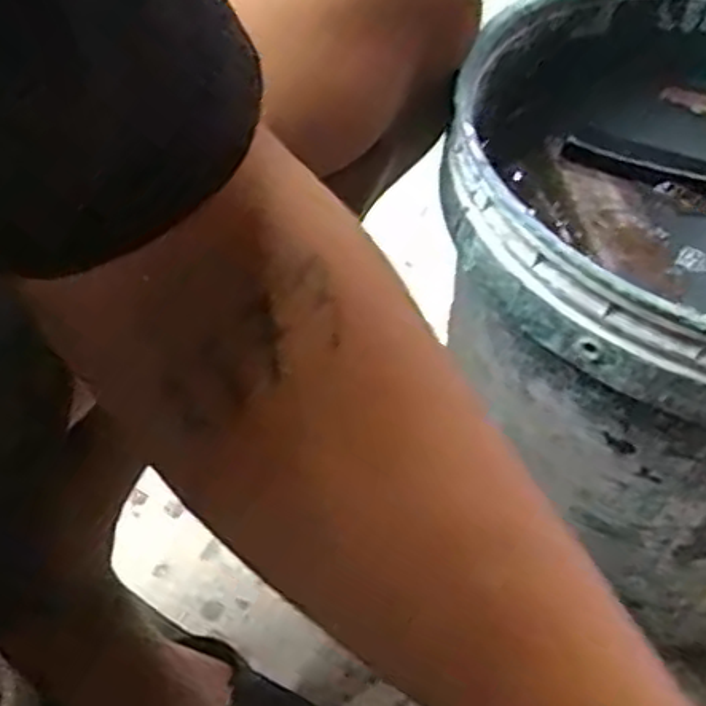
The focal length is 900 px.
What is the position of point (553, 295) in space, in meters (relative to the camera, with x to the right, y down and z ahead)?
(0.084, -0.024, 0.374)

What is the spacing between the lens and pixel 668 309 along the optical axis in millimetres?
344

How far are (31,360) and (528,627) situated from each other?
0.731ft

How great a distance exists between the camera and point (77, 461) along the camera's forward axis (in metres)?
0.378

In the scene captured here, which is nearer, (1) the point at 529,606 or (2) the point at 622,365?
(1) the point at 529,606

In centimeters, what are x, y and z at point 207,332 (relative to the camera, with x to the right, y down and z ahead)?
(-3.6, -0.5, 22.3)

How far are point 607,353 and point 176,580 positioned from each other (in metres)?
0.370

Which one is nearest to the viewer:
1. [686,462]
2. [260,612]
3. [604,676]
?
[604,676]

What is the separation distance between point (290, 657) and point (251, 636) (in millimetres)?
30

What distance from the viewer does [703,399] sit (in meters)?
0.360

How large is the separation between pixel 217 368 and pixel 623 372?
205mm

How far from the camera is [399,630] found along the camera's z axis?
0.238 m

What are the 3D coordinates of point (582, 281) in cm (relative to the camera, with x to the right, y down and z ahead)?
(9.3, -2.9, 36.1)

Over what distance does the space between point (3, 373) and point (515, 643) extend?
0.229m

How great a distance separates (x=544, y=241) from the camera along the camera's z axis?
1.221ft

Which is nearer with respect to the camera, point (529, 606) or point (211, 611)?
point (529, 606)

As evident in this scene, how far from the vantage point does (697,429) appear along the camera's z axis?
0.382 m

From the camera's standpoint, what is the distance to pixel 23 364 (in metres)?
0.354

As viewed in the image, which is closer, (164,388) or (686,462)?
(164,388)

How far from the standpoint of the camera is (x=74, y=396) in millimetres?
365

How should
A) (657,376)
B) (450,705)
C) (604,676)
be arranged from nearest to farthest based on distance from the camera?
(604,676) → (450,705) → (657,376)

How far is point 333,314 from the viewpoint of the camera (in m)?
0.218
